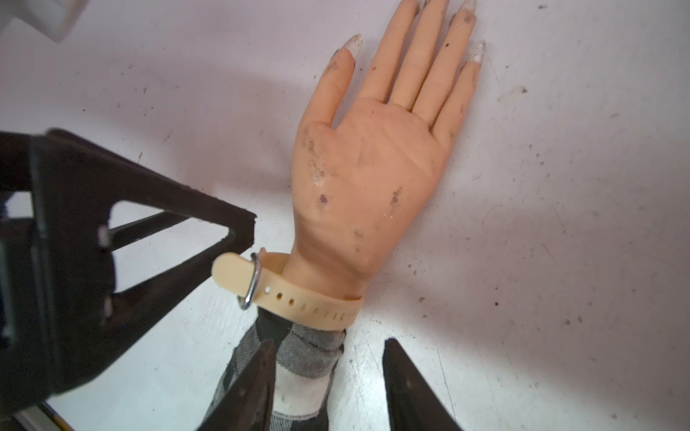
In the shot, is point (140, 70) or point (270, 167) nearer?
point (270, 167)

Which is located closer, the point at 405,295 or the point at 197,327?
the point at 405,295

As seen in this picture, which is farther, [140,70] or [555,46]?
[140,70]

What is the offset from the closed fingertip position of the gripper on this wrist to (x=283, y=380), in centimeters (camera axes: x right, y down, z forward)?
(-2.6, 2.6, 2.5)

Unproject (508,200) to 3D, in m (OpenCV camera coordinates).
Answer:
(0.104, -0.009, 0.144)

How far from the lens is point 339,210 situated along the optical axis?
0.417ft

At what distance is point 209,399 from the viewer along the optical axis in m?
0.18

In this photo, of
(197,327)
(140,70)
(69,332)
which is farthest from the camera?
(140,70)

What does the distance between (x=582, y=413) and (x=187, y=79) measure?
0.35 metres

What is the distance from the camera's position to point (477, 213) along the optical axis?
0.15 metres

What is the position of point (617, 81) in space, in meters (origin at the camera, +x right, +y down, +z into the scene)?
(0.161, -0.071, 0.137)

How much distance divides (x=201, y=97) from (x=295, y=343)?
0.20 m

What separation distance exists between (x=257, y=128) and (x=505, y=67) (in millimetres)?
175

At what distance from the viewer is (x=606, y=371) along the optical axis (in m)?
0.13

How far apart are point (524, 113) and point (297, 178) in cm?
14.2

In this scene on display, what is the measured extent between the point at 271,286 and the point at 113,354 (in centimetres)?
5.5

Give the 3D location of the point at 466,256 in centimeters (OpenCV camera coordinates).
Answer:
(8.0, 2.3, 14.8)

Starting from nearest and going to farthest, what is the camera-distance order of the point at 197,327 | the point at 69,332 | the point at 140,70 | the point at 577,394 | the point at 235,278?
the point at 69,332 → the point at 235,278 → the point at 577,394 → the point at 197,327 → the point at 140,70

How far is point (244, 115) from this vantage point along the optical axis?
196 millimetres

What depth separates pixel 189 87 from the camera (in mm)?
213

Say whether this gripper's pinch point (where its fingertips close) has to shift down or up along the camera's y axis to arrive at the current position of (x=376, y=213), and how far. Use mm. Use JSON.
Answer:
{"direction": "up", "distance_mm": 52}

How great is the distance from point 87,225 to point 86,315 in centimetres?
2.6

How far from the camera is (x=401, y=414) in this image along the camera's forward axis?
0.07m

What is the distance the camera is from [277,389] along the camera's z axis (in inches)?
4.71

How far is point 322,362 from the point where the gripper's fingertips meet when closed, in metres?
0.04

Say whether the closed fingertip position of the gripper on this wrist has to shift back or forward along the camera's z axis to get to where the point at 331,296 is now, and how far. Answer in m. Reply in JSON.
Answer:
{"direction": "forward", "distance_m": 0.035}

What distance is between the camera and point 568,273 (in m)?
0.13
